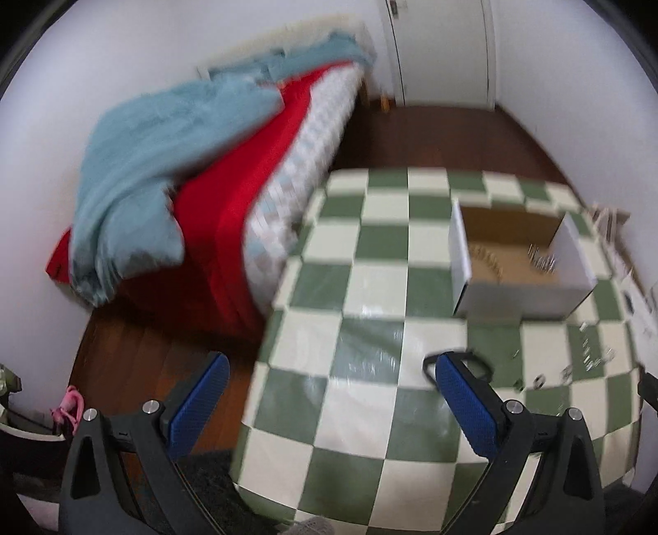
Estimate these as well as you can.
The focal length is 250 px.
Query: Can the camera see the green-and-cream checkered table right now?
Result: Yes
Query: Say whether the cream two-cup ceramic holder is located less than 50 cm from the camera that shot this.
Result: I'd need a view that shows the cream two-cup ceramic holder, and this one doesn't.
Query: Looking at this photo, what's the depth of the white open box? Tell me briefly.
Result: 21.1 cm, roughly.
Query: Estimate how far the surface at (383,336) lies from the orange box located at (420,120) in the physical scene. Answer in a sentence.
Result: This image doesn't seem to have an orange box in it.
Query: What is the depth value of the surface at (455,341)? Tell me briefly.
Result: Around 25.0 cm.
